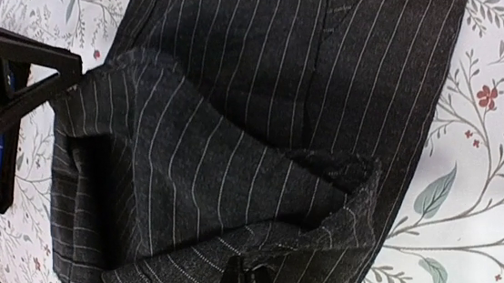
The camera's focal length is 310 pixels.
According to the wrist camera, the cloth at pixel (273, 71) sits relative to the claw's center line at 0.037 m up.
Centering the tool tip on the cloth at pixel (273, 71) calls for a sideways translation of 0.015 m right.
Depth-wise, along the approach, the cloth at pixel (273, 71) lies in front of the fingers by 0.088 m.
